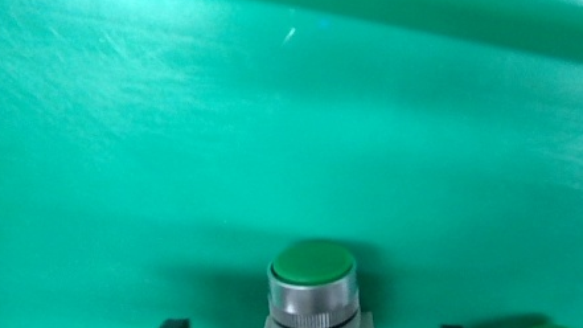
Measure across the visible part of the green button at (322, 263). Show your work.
Real size ≈ 2.5 cm
Endpoints: (272, 263), (353, 263)
Size in pixels = 353 − 272 = 81 px
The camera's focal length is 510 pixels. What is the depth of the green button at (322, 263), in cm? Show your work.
Depth = focal length × real size ÷ size in pixels = 510 × 2.5 ÷ 81 = 15.7 cm
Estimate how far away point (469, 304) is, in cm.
17.7
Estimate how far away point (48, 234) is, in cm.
16.7
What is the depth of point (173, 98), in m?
0.153
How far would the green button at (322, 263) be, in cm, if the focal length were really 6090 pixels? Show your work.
Depth = focal length × real size ÷ size in pixels = 6090 × 2.5 ÷ 81 = 188.0 cm
